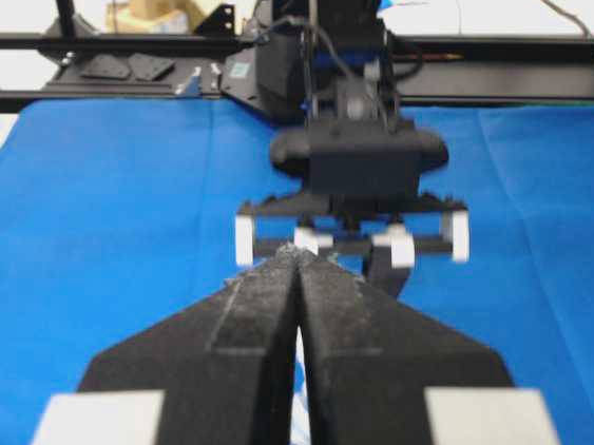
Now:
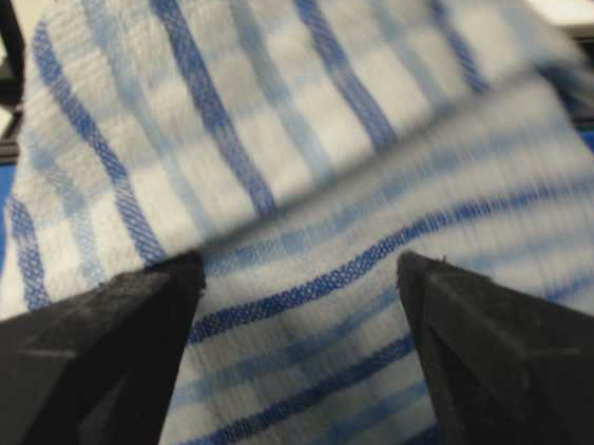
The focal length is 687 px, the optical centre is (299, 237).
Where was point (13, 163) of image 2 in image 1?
[63, 101]
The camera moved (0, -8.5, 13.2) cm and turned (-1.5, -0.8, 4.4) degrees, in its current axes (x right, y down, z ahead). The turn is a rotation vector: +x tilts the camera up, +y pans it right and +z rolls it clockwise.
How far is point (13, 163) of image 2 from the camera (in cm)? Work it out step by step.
Same point in image 1: (63, 101)
Lens distortion: small
Without the rotation = (63, 101) rotated by (1.5, 0.8, -4.4) degrees = (62, 101)
Disparity in y = 101 − 163 = -62 px
Pixels from centre = 101 − 237 = -136 px
Depth = (focal length × move down − pixels from centre × move ahead) ÷ disparity = (687 × (-8.5) − (-136) × 13.2) ÷ (-62) = (-5839.5 − (-1795.2)) ÷ (-62) = -4044.3 ÷ (-62) = 65.2 cm
